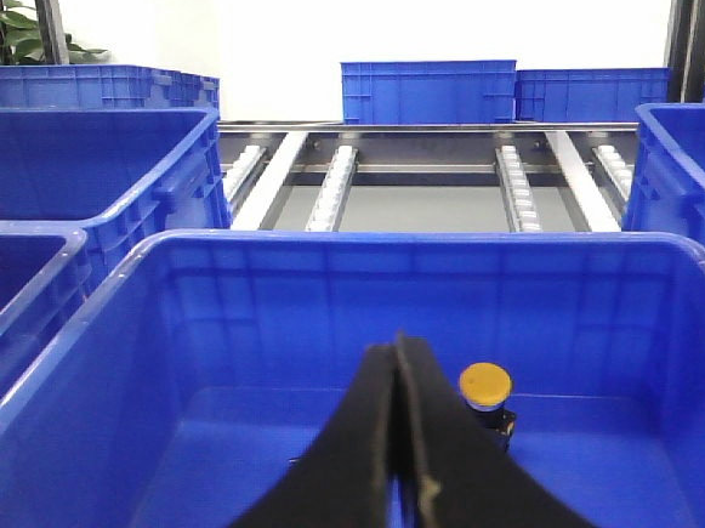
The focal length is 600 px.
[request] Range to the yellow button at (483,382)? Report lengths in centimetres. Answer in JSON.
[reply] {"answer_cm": 44.0}
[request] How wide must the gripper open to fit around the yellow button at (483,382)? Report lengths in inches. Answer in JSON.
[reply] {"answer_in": 1.5}
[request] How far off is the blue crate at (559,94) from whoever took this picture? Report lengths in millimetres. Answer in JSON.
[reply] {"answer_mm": 1770}
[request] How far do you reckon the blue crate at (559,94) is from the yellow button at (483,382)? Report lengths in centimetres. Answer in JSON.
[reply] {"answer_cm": 148.8}
